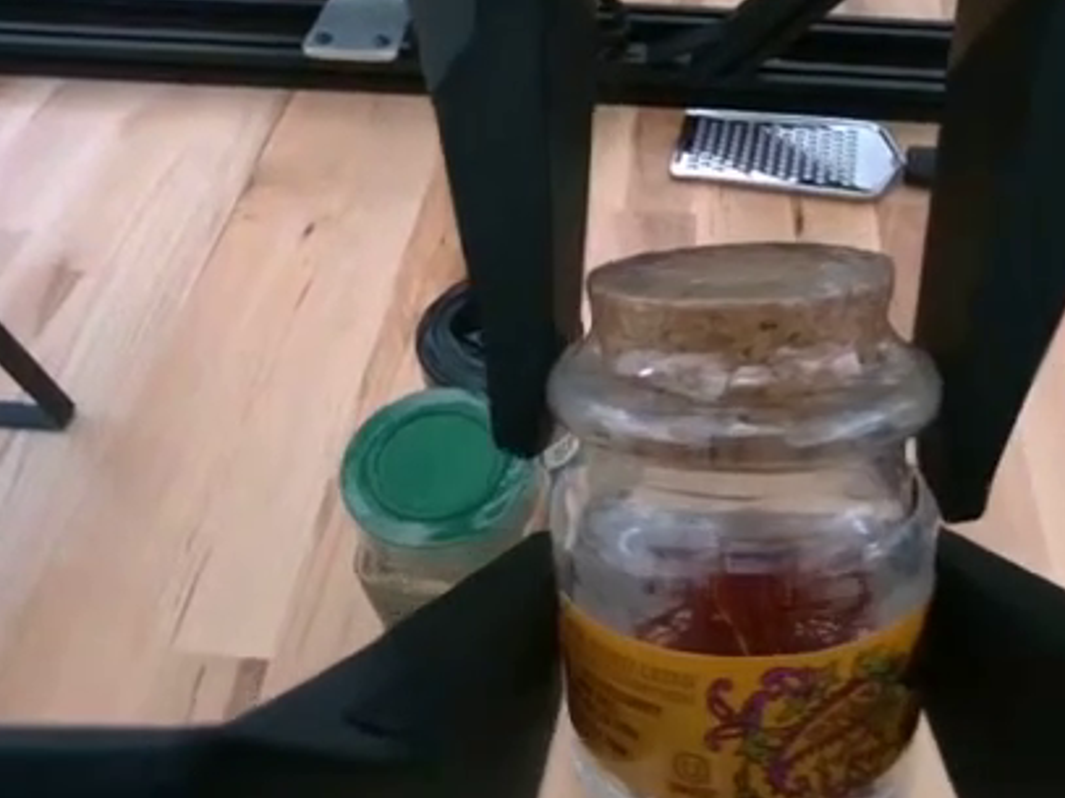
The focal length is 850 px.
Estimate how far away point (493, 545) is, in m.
0.193
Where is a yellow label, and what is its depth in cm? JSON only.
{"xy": [749, 741], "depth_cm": 7.9}
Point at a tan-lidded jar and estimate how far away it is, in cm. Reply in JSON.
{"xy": [744, 393], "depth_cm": 7.2}
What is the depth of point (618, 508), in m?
0.078
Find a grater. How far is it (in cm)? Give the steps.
Location: (820, 155)
Endpoints: (678, 143), (902, 163)
Span in pixels = sqrt((902 - 678)**2 + (163 - 143)**2) = 225 px
True span ~ 11.6 cm
Depth = focal length * true span / span in pixels = 850 * 11.6 / 225 = 43.8 cm
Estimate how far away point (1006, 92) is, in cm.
7.8
